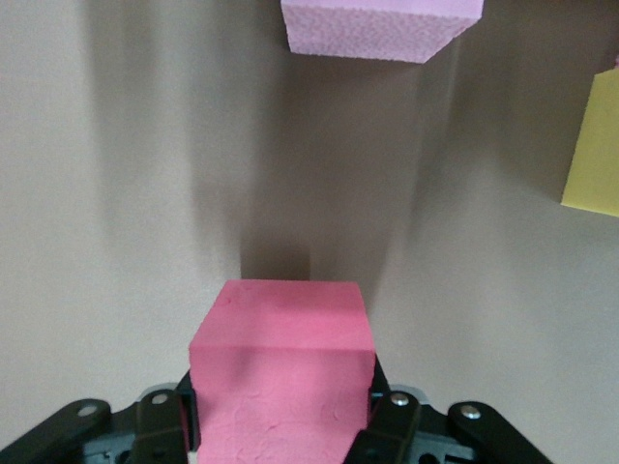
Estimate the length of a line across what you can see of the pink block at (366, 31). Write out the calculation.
Actual size ≈ 6.1 cm
Opposite edges: (286, 31), (463, 31)
Size in the image = 463 − 286 = 177 px
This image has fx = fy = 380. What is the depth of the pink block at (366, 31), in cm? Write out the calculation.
Depth = focal length × actual size ÷ size in the image = 380 × 6.1 ÷ 177 = 13.1 cm
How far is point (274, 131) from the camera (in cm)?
17.3
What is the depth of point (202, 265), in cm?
18.8
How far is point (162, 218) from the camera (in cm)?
18.3
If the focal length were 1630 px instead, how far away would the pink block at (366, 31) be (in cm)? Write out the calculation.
Depth = focal length × actual size ÷ size in the image = 1630 × 6.1 ÷ 177 = 56.2 cm
